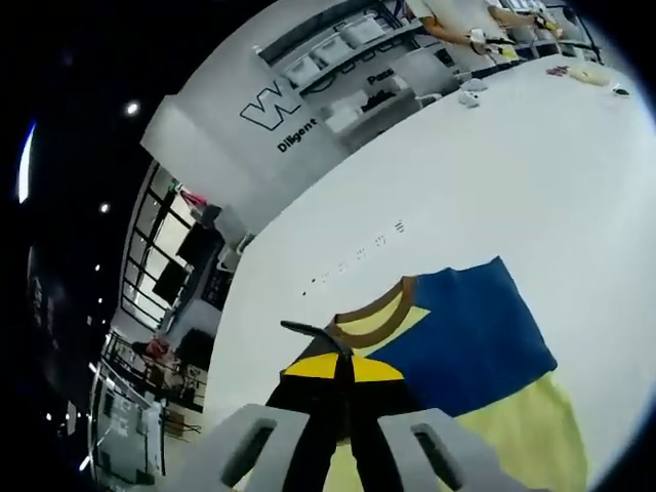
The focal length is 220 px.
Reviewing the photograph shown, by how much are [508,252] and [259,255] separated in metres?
0.792

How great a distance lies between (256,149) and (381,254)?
7.945ft

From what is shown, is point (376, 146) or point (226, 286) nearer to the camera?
point (376, 146)

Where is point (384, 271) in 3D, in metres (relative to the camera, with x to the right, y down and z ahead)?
(0.069, 0.023, 0.330)

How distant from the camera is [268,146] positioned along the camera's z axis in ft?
7.099

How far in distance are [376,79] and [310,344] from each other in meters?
2.635

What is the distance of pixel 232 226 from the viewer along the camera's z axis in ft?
6.604

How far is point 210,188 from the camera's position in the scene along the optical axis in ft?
6.859

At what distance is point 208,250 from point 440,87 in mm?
3060

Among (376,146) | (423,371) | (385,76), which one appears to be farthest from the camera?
(385,76)

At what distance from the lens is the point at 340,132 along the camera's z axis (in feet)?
5.421

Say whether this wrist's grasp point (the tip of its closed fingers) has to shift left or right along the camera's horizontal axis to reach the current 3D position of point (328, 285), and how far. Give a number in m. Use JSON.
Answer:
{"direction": "left", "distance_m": 0.033}

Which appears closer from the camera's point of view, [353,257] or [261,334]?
[353,257]

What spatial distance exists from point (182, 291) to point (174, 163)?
162.0cm

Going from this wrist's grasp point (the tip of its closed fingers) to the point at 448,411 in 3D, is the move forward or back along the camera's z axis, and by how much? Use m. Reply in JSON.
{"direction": "forward", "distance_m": 0.022}

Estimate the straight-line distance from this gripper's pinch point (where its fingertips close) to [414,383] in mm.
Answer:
122

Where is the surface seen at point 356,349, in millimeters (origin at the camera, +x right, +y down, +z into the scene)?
(22, 125, 272)

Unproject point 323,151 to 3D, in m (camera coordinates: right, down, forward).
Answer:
(-0.194, -1.223, 2.291)

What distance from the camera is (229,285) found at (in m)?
2.099

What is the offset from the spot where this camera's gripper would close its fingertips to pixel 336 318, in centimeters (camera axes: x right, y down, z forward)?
(-1.7, 4.2, 20.4)

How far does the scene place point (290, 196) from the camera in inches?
97.05

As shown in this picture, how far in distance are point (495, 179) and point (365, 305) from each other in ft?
0.985

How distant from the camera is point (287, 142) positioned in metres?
2.183

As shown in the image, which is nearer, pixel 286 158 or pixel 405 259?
pixel 405 259

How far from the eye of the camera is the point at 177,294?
2170 mm

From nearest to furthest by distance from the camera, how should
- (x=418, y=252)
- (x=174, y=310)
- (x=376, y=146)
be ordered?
(x=418, y=252), (x=376, y=146), (x=174, y=310)

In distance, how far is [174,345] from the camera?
6.654 ft
